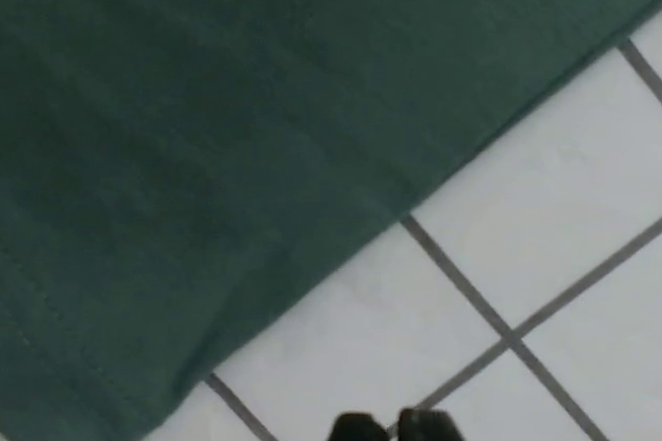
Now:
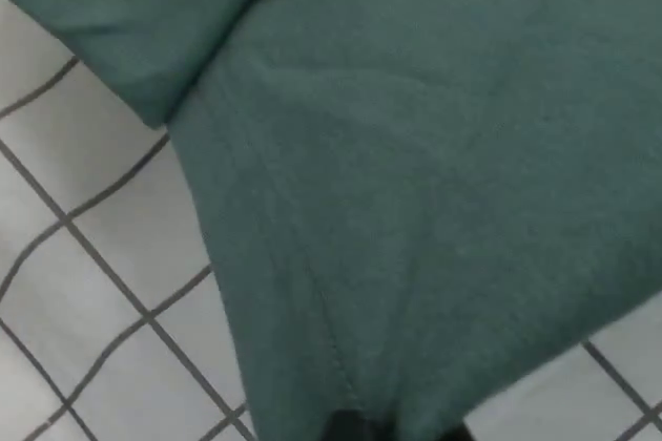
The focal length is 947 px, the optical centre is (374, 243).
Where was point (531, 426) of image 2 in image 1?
out of view
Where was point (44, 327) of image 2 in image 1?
out of view
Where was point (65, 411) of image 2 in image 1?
out of view
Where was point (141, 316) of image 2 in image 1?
out of view
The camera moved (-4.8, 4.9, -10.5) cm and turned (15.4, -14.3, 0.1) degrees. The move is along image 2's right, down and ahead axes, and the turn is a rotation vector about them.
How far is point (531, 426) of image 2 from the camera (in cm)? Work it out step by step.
In image 1: out of view, so can't triangulate
Estimated depth ~ 27.6 cm
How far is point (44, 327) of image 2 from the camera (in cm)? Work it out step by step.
In image 1: out of view, so can't triangulate
Estimated depth ~ 30.5 cm
